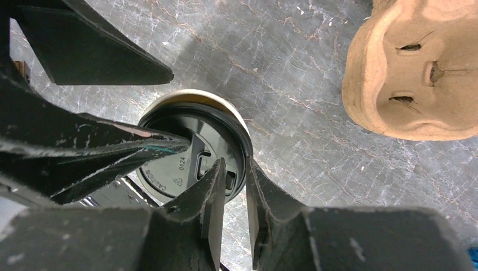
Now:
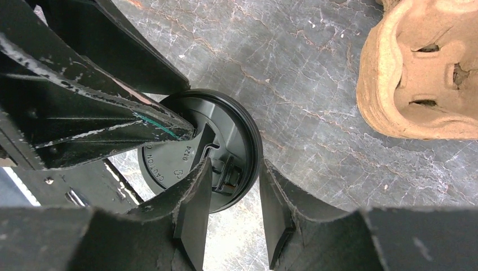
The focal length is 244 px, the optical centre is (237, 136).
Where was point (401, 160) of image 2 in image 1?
[377, 144]
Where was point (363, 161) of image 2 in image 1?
[344, 146]
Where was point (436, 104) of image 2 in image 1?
[412, 100]
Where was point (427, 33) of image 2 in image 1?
[411, 34]
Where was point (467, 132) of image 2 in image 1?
[435, 135]
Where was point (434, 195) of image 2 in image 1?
[402, 173]
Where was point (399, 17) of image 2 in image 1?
[387, 24]
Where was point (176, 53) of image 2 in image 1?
[159, 40]
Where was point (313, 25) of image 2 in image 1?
[301, 12]
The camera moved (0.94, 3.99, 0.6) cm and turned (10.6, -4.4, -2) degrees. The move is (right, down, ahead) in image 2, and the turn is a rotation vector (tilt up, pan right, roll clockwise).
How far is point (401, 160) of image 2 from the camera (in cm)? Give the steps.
Same point in image 1: (377, 144)
Lens distortion: small
Without the rotation = (377, 144) rotated by (-10.6, 4.4, 2) degrees = (406, 197)
Shift in y = 197 - 160 = 37 px
Pixels from centre = 197 - 136 = 61 px
Depth = (focal length * move down - pixels from centre * move ahead) / shift = (244 * 3.99 - 61 * 0.6) / 37 = (973.56 - 36.6) / 37 = 936.96 / 37 = 25.3 cm
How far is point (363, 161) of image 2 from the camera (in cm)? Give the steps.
Same point in image 1: (344, 146)
Lens distortion: small
Without the rotation = (344, 146) rotated by (-10.6, 4.4, 2) degrees = (369, 198)
Shift in y = 198 - 161 = 37 px
Pixels from centre = 198 - 136 = 62 px
Depth = (focal length * move down - pixels from centre * move ahead) / shift = (244 * 3.99 - 62 * 0.6) / 37 = (973.56 - 37.2) / 37 = 936.36 / 37 = 25.3 cm
